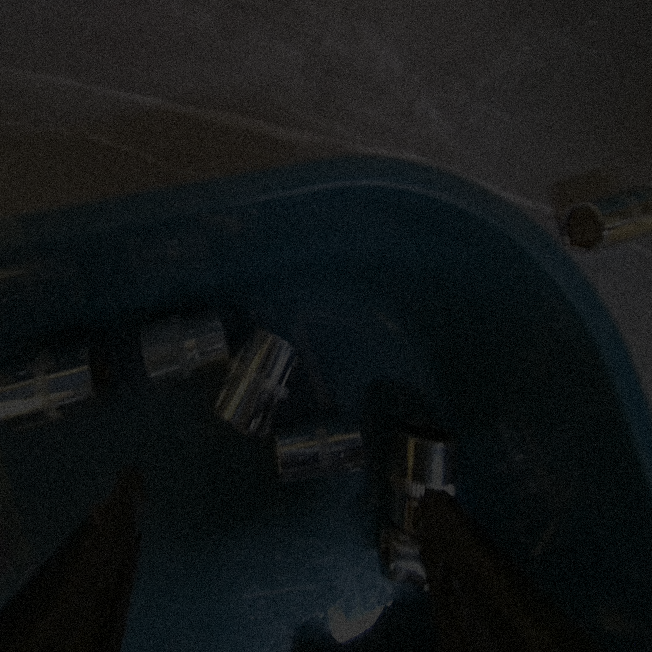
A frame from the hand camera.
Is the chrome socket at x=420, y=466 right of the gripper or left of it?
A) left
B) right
B)
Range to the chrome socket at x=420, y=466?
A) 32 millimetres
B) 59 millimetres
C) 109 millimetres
C)
